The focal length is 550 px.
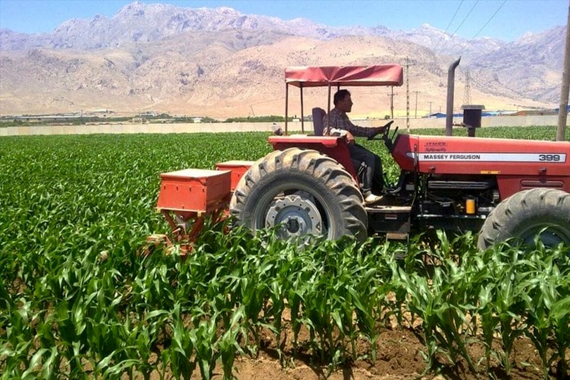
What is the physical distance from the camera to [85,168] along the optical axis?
52.3 ft

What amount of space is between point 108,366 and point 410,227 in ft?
12.4

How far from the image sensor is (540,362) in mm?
4160

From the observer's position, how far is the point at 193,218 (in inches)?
245

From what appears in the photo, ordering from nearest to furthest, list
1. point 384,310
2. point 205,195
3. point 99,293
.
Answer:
point 99,293
point 384,310
point 205,195

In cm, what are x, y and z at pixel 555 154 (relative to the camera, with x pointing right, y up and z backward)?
(294, 38, -603)

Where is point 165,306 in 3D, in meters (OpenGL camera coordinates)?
(-0.98, -0.95, -4.54)

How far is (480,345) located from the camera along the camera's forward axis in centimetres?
432

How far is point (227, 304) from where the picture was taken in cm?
431

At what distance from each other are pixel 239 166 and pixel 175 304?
3.82 meters

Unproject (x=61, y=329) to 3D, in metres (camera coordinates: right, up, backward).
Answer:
(-1.52, -0.94, -3.76)

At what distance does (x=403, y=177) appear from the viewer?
654 centimetres

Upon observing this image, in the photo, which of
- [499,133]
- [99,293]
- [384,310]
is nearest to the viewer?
[99,293]

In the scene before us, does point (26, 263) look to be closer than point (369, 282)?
No

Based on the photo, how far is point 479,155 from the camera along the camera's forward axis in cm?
613

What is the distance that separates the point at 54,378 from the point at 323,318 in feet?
5.95

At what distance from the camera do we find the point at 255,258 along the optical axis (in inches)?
198

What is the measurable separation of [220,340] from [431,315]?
1.48 metres

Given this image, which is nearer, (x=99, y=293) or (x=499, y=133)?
(x=99, y=293)

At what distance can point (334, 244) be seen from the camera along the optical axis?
5.29 m

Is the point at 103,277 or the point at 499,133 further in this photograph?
the point at 499,133

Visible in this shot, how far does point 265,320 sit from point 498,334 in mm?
1889

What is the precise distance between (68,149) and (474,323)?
25.1 metres
